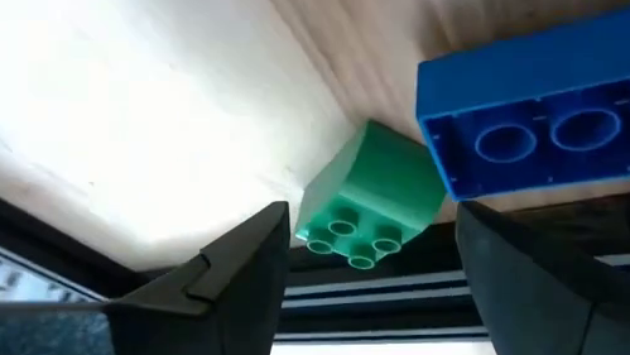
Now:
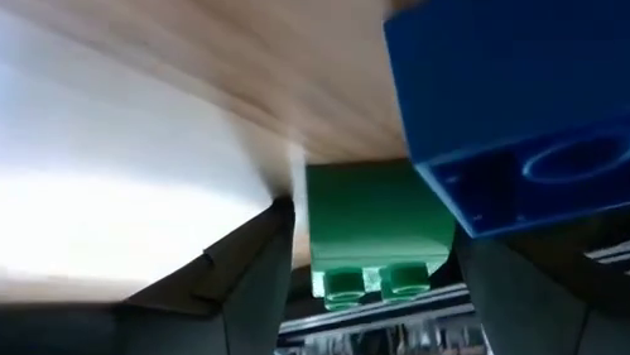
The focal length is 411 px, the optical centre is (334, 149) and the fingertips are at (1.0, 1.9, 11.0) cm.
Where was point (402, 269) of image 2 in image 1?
[383, 226]
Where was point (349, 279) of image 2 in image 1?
[346, 215]
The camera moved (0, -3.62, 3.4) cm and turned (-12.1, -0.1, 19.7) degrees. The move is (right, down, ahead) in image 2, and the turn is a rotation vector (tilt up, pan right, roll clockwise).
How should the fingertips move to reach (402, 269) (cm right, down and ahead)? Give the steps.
In image 1: (383, 226)
Lens distortion: small
Corrected for the turn = (383, 226) rotated by (12.1, 0.1, -19.7) degrees = (391, 119)
Shift in y = 119 - 269 = -150 px
Pixels from centre = 119 - 149 = -30 px
Depth = (focal length · move down - pixels from centre · move ahead) / shift = (411 · (-3.62) - (-30) · 3.4) / (-150) = (-1487.82 - (-102)) / (-150) = -1385.82 / (-150) = 9.2 cm
Right of the camera = (x - centre x) · depth / focal length = (402 - 334) · 9.2 / 411 = 1.5 cm
Down from the camera = (y - centre y) · depth / focal length = (269 - 149) · 9.2 / 411 = 2.7 cm
From the fingertips = (right, down, depth) - fingertips = (1.5, 2.7, 9.2) - (1.0, 1.9, 11.0) = (0.5, 0.8, -1.8) cm
Between the fingers? yes
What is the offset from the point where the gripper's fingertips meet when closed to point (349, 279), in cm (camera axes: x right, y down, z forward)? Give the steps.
In image 1: (346, 215)
Lens distortion: small
Corrected for the turn = (346, 215) rotated by (12.1, 0.1, -19.7) degrees = (353, 121)
Shift in y = 121 - 279 = -158 px
Pixels from centre = 121 - 149 = -28 px
Depth = (focal length · move down - pixels from centre · move ahead) / shift = (411 · (-3.62) - (-28) · 3.4) / (-158) = (-1487.82 - (-95.2)) / (-158) = -1392.62 / (-158) = 8.8 cm
Right of the camera = (x - centre x) · depth / focal length = (349 - 334) · 8.8 / 411 = 0.3 cm
Down from the camera = (y - centre y) · depth / focal length = (279 - 149) · 8.8 / 411 = 2.8 cm
From the fingertips = (right, down, depth) - fingertips = (0.3, 2.8, 8.8) - (1.0, 1.9, 11.0) = (-0.7, 0.9, -2.2) cm
Between the fingers? yes
